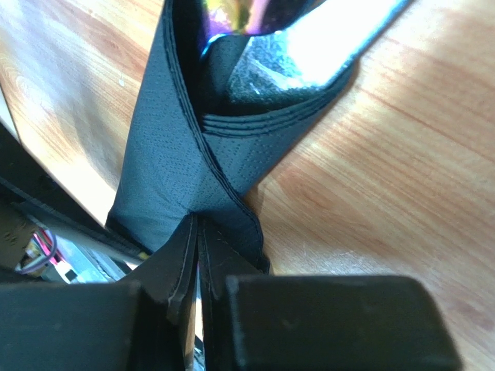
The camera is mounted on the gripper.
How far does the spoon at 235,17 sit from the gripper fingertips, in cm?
9.1 cm
